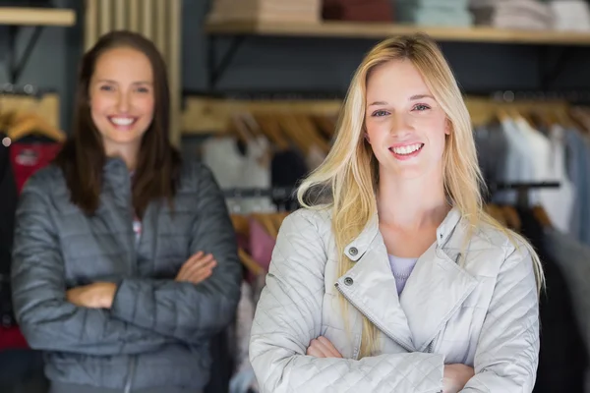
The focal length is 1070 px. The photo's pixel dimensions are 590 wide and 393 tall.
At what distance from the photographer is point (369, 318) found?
2.33m

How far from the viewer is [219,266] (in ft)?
10.1

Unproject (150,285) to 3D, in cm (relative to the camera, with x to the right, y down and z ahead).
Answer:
(-40, 24, 295)

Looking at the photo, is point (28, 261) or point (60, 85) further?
point (60, 85)

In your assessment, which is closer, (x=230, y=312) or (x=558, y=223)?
(x=230, y=312)

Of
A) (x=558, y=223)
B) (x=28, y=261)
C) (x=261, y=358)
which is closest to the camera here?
(x=261, y=358)

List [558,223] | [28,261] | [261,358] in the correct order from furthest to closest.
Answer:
1. [558,223]
2. [28,261]
3. [261,358]

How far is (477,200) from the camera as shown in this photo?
254 cm

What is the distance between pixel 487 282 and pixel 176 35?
2.74m

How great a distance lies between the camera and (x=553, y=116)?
17.5 feet

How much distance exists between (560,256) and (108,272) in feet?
4.94

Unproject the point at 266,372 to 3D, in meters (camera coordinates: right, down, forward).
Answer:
(-0.06, 0.37, 2.25)

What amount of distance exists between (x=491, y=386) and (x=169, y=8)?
296 centimetres

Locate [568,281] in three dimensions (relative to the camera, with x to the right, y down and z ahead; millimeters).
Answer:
(901, 280, 3529)

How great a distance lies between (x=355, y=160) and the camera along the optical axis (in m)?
2.51

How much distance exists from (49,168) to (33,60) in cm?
174

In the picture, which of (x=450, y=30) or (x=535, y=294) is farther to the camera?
(x=450, y=30)

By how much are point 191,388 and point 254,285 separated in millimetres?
614

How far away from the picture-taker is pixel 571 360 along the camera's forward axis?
3541 mm

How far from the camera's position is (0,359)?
3.67 m

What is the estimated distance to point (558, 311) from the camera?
3496mm

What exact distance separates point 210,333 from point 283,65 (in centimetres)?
252

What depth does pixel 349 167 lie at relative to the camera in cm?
252
